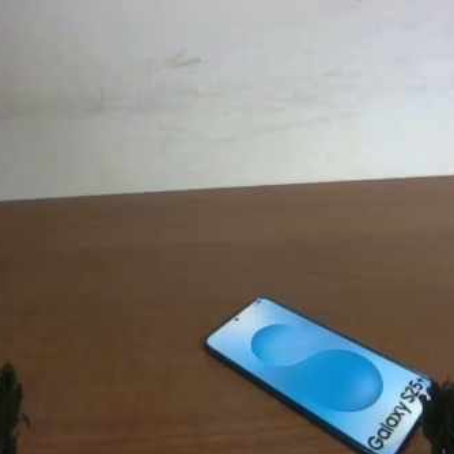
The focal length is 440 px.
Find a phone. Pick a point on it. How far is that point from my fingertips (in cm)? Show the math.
Where the fingertips would meet: pixel (227, 402), depth ≈ 9.5 cm
Phone: pixel (354, 392), depth ≈ 29.6 cm
Forward = object depth - fingertip depth = 29.6 - 9.5 = 20.1 cm
Right of the fingertips ≈ 8.3 cm
Down from the fingertips ≈ 6.5 cm
Total distance = sqrt(forward^2 + right^2 + down^2) = sqrt(20.1^2 + 8.3^2 + 6.5^2) = 22.7 cm
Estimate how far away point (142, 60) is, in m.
0.537
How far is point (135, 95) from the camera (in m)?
0.559
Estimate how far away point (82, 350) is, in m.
0.357
